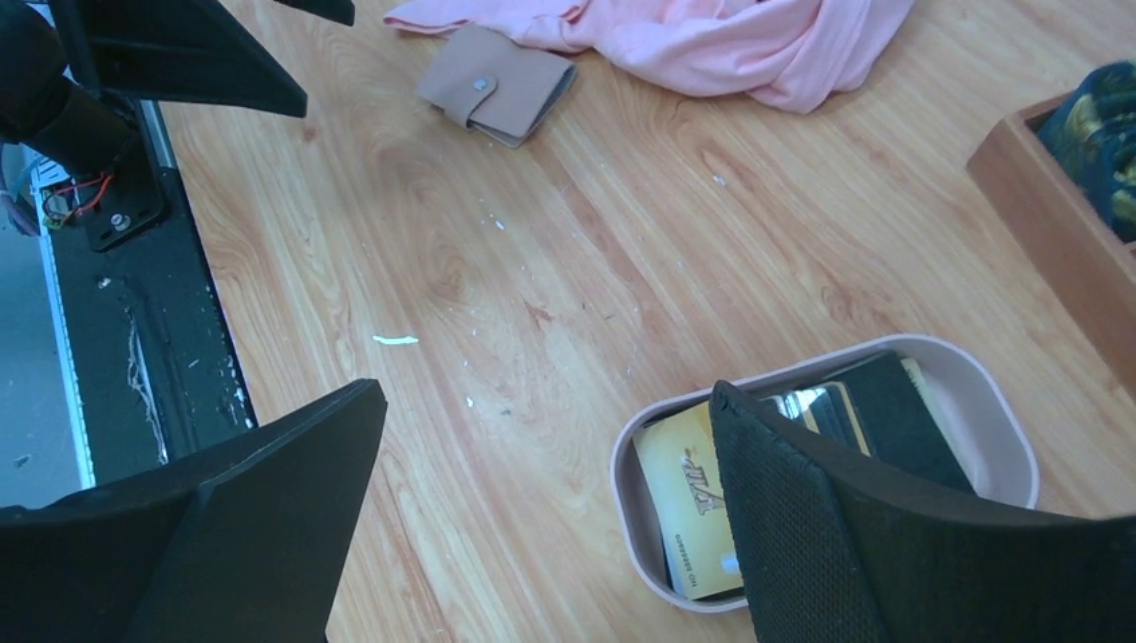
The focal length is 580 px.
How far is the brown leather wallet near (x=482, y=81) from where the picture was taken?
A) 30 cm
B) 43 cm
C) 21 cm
B) 43 cm
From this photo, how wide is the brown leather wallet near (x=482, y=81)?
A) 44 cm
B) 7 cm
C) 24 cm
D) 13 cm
B) 7 cm
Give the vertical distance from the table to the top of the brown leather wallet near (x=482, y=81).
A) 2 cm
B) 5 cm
A) 2 cm
